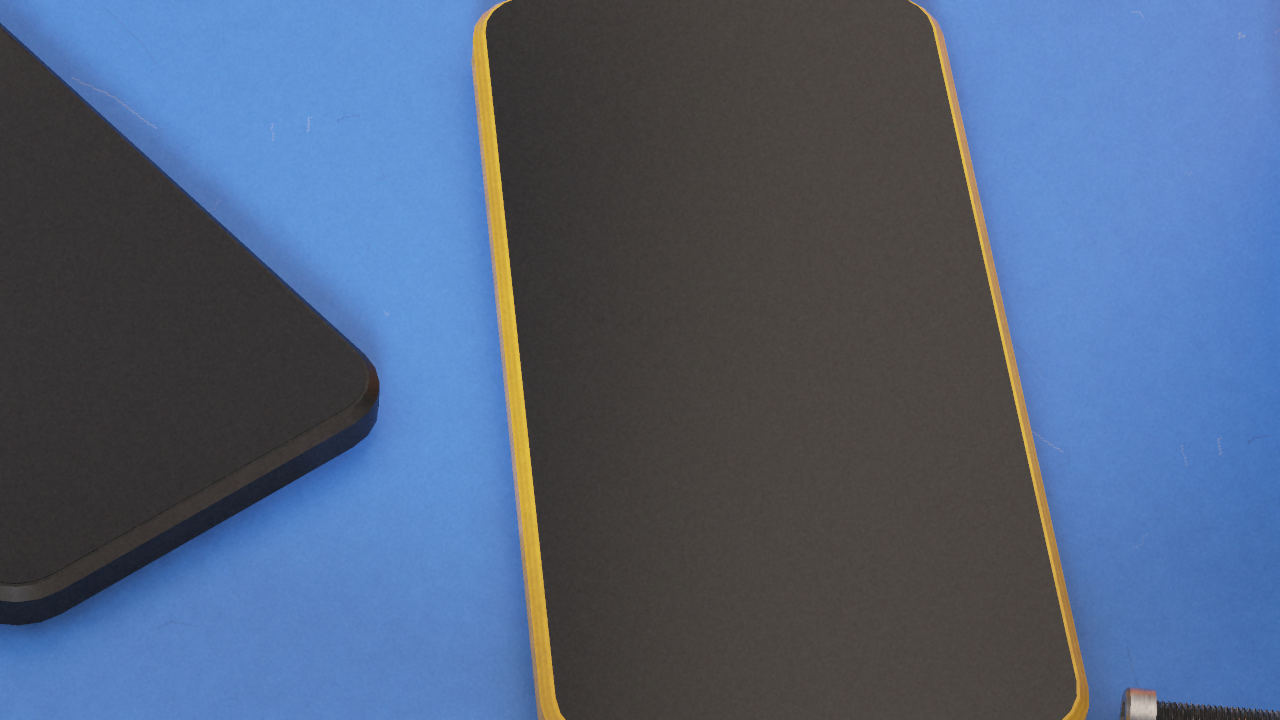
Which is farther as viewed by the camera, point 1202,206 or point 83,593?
point 1202,206

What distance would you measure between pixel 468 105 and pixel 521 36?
14 mm

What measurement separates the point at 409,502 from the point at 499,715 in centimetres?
4.2

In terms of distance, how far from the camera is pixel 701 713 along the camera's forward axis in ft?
1.84

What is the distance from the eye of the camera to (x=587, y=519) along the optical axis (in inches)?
23.05

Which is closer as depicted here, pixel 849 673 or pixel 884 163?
pixel 849 673

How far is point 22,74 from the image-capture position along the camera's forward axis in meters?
0.64

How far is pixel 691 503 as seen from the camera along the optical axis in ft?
1.93

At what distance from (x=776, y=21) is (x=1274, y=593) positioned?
0.13 m

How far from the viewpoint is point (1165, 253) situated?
64.5cm

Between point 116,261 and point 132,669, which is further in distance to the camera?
point 116,261

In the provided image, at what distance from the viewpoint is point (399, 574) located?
0.59 meters

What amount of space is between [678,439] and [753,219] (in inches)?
1.93

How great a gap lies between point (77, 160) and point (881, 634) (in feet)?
0.49

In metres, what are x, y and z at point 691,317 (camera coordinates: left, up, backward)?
(-0.008, 0.006, -0.615)

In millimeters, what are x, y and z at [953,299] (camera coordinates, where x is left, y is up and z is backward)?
(-48, 9, -622)

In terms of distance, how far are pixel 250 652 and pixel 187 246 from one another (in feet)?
0.24

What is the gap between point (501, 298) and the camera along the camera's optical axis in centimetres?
61.7

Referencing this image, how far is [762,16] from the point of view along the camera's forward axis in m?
0.67

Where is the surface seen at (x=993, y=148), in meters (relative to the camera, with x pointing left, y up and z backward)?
(-0.057, 0.034, -0.659)

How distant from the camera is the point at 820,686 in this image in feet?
1.86
